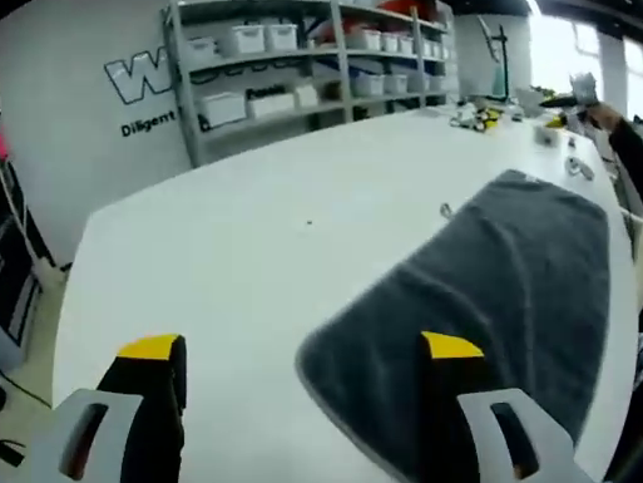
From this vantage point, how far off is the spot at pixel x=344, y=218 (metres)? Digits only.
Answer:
0.46
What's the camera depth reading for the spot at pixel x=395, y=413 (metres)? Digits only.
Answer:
0.19
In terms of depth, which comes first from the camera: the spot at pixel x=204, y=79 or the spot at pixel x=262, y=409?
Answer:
spot at pixel x=262, y=409
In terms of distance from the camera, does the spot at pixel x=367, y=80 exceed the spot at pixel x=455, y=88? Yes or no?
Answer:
No
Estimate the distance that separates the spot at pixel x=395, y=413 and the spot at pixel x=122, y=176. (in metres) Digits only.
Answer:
2.60
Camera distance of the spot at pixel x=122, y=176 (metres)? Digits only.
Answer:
1.86
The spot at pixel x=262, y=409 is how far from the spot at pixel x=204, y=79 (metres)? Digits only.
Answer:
2.66
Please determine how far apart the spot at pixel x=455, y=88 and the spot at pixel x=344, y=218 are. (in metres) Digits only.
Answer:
5.07
